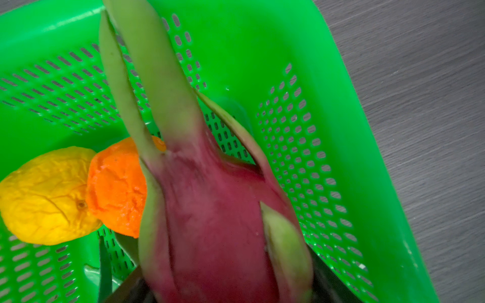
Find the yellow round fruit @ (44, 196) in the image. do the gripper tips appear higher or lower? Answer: Lower.
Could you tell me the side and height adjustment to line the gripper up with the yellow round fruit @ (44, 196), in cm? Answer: Left by 13.5 cm / up by 0.9 cm.
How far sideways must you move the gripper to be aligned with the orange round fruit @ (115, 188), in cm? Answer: Left by 8.5 cm.
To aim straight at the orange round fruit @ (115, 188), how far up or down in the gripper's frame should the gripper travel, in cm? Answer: Up by 1.4 cm.
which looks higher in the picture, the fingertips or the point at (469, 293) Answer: The fingertips.
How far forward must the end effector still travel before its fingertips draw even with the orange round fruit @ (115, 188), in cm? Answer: About 3.2 cm.
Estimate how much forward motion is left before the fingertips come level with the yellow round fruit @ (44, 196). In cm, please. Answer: About 3.0 cm.
